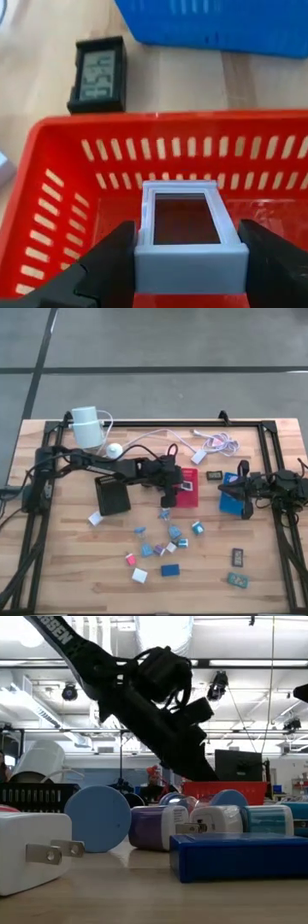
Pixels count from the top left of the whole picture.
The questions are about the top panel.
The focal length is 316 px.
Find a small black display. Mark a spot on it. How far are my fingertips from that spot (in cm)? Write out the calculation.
Where the fingertips would meet: at (189, 233), depth ≈ 11.0 cm
Small black display: at (98, 75), depth ≈ 21.0 cm
Forward = object depth - fingertip depth = 21.0 - 11.0 = 10.0 cm
Right of the fingertips ≈ -5.1 cm
Down from the fingertips ≈ -8.8 cm
Distance = √(forward² + right² + down²) = √(10.0² + (-5.1)² + (-8.8)²) = 14.3 cm
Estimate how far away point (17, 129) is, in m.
0.212
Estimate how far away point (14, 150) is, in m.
0.203
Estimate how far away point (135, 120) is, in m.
0.133
